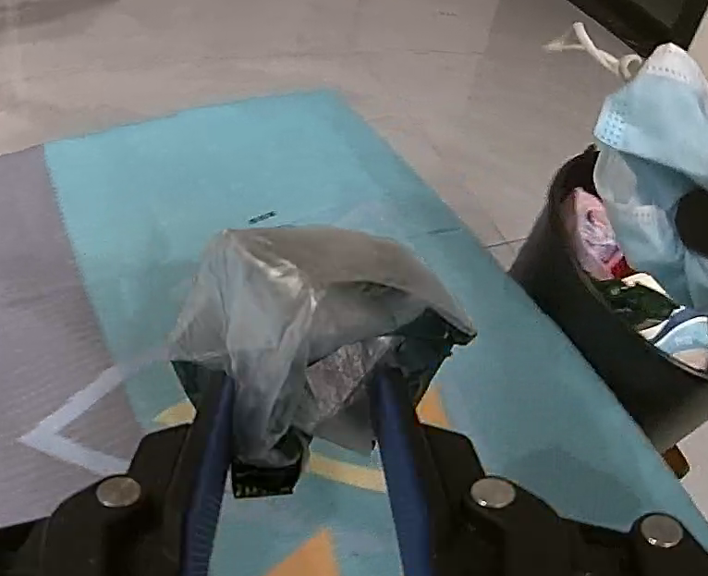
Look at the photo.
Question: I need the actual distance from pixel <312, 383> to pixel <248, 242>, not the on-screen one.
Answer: 3 centimeters

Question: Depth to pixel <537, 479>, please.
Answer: 27 centimeters

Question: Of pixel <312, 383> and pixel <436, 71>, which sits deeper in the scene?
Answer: pixel <436, 71>

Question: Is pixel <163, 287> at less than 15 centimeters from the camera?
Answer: no

